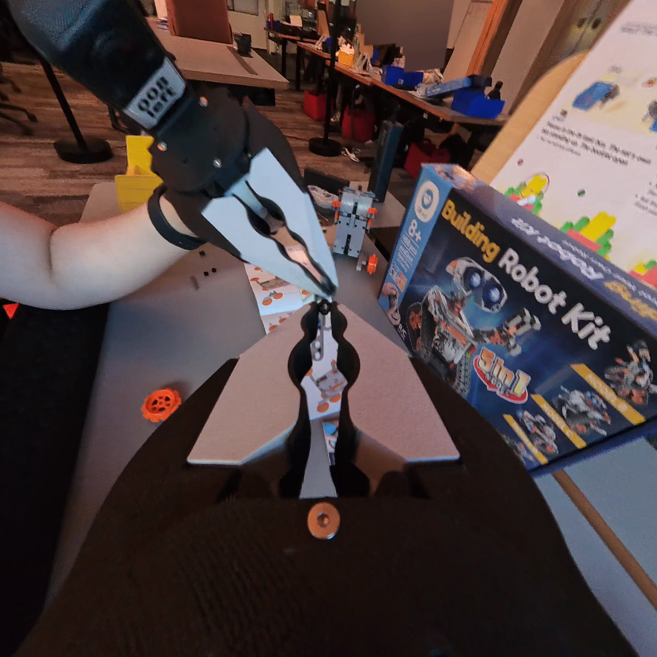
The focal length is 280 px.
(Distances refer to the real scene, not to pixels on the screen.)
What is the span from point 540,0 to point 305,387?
700.4cm

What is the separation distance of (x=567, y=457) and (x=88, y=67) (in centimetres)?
39.8

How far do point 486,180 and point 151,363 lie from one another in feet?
1.702

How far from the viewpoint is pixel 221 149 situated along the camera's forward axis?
0.604 ft

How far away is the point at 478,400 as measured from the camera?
1.017 ft

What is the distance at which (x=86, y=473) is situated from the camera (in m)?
0.272

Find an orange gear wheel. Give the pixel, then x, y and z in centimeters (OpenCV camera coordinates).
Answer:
[161, 405], at (-19.1, 8.8, 31.5)

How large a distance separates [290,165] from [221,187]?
0.175 ft

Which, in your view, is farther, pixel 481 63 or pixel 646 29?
pixel 481 63

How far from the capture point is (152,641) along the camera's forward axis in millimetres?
38

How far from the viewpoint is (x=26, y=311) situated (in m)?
0.356

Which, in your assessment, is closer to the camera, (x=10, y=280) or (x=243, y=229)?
(x=243, y=229)

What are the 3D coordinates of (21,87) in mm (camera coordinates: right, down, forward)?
(-3623, -2844, 3252)

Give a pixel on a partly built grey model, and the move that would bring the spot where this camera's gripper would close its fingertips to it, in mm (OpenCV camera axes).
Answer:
(352,224), offset (47, -188, 378)

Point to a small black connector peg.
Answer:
(324, 306)

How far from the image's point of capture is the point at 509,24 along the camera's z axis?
246.8 centimetres

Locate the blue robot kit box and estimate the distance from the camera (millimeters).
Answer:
(515, 320), 253 millimeters

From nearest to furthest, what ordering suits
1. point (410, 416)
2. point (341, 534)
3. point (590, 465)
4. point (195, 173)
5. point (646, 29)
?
point (341, 534) < point (410, 416) < point (195, 173) < point (646, 29) < point (590, 465)

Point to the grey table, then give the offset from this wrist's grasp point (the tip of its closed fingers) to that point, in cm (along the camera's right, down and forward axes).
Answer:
(170, 337), offset (-22.1, 2.6, 23.7)

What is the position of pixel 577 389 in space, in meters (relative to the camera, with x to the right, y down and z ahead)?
(0.193, 0.047, 0.214)

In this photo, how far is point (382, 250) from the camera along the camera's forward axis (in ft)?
2.083

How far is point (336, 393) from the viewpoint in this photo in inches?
14.39

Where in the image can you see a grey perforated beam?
(317, 343)
